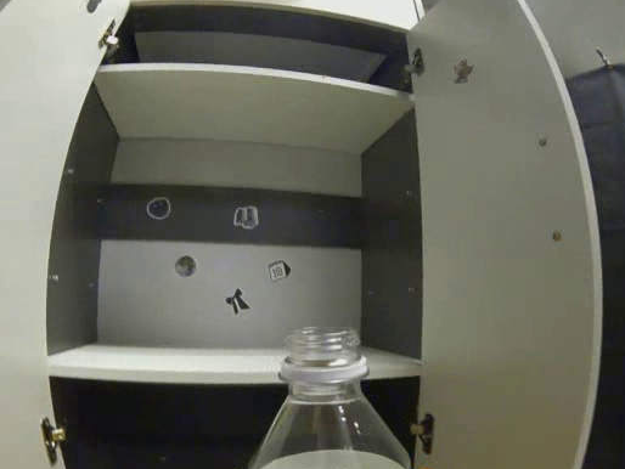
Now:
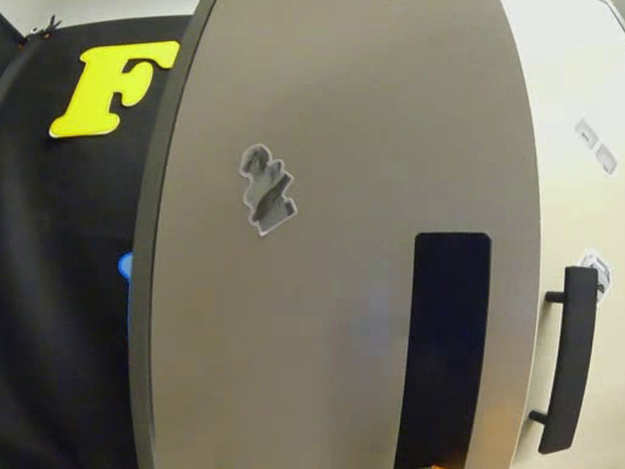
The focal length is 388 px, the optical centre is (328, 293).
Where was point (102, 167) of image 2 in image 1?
hidden
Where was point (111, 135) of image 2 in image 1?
hidden
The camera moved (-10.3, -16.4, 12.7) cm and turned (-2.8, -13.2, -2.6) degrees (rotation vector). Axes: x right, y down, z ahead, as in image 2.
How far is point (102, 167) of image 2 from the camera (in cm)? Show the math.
Same point in image 1: hidden, so can't triangulate
Depth: about 73.6 cm
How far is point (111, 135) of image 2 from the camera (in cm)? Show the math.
Same point in image 1: hidden, so can't triangulate
Depth: about 74.1 cm
